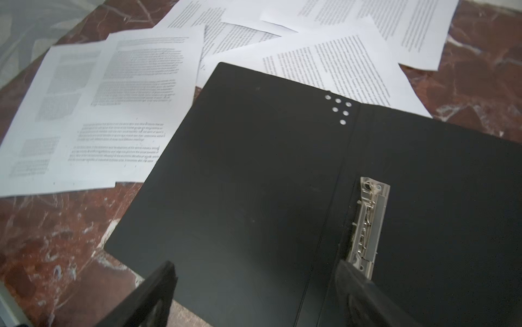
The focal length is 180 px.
- the thin matte black rectangular folder lateral side vs the fingertips: Left.
- range to the metal clip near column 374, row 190 from gripper tips: 7.4 inches.
- the thin matte black rectangular folder distance along gripper axis: 4.7 inches.
